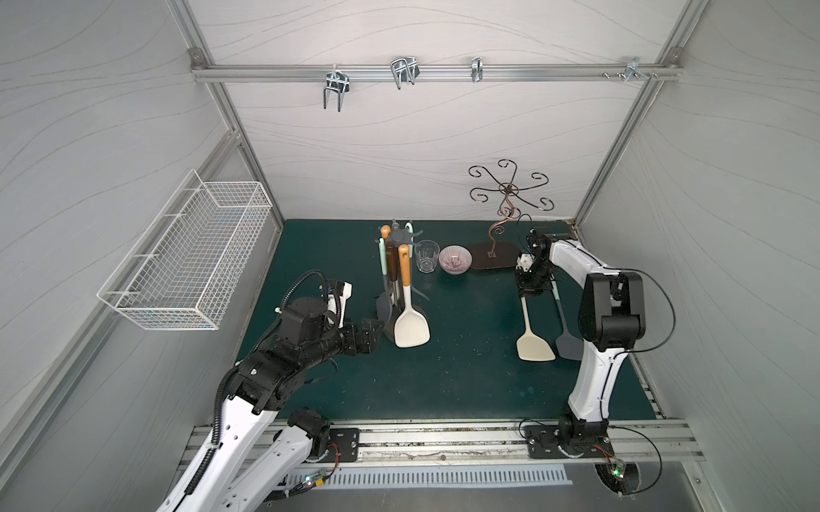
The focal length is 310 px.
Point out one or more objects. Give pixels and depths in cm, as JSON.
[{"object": "grey utensil mint handle", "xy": [384, 299], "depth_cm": 88.5}, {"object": "grey utensil rack stand", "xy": [399, 237], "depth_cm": 64.8}, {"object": "brown metal scroll stand", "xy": [492, 254], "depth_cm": 111.1}, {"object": "clear drinking glass", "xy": [426, 251], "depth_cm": 108.5}, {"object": "pink striped bowl", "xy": [455, 259], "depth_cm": 110.1}]
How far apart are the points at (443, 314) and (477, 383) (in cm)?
22.1
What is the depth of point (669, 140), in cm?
83.6
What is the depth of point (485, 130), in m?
0.979
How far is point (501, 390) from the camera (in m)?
0.835
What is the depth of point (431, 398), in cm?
82.1
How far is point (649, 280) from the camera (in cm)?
53.5
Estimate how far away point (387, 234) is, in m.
0.655
